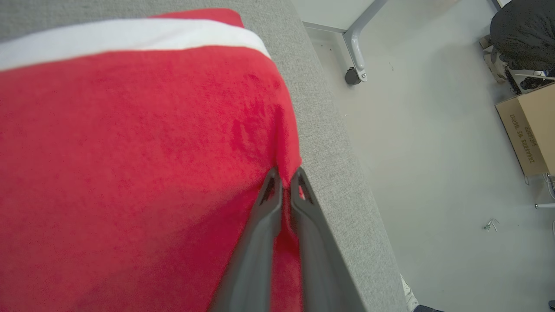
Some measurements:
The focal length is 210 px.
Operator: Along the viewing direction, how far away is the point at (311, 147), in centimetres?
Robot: 18.4 cm
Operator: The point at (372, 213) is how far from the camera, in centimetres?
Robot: 20.9 cm
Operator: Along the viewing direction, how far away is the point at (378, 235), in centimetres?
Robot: 20.6 cm
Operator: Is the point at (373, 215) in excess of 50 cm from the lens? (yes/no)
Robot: no
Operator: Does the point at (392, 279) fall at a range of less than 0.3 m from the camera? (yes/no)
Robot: yes
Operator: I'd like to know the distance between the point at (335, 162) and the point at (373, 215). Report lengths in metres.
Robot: 0.067 m
